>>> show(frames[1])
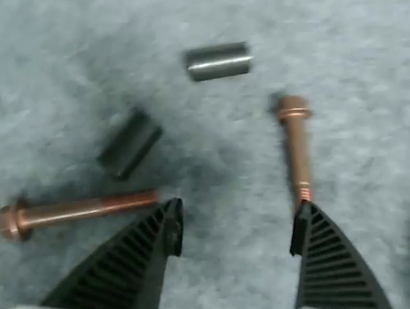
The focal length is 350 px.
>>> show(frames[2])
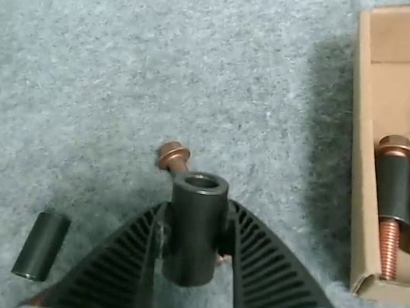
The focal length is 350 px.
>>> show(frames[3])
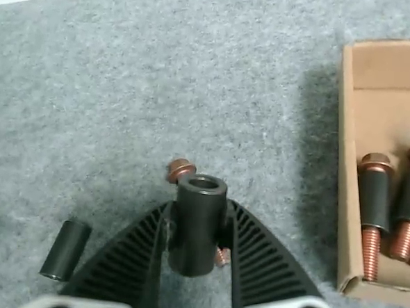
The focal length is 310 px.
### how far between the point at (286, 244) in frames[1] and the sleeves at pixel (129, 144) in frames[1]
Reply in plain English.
As the crow flies, the point at (286, 244) in frames[1] to the sleeves at pixel (129, 144) in frames[1] is 9 cm.

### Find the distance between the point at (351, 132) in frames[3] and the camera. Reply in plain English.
The point at (351, 132) in frames[3] sits 17 cm from the camera.

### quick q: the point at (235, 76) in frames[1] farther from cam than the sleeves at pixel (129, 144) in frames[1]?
Yes.

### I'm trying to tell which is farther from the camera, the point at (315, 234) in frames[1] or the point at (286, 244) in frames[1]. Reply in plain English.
Depth comparison of the point at (315, 234) in frames[1] and the point at (286, 244) in frames[1]: the farther is the point at (286, 244) in frames[1].

